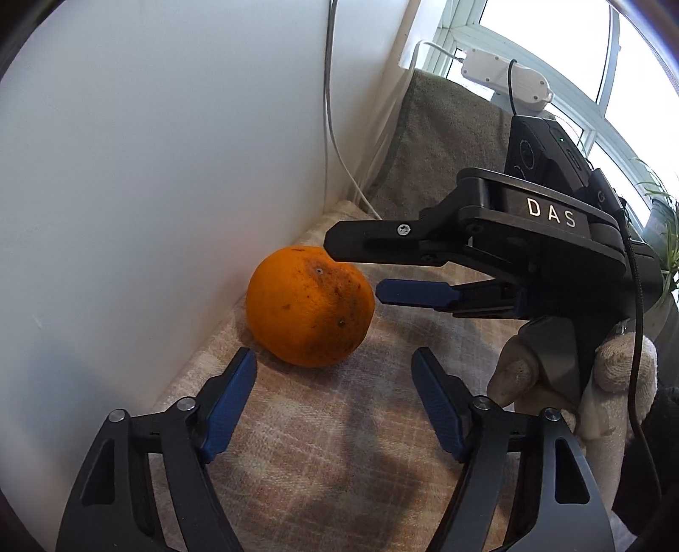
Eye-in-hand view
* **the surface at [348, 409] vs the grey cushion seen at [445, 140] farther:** grey cushion seen at [445, 140]
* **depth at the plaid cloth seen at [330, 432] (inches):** 5
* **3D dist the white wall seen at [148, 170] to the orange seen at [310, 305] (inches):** 4
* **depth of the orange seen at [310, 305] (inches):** 5
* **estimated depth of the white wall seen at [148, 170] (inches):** 2
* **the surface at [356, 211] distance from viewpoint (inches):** 12
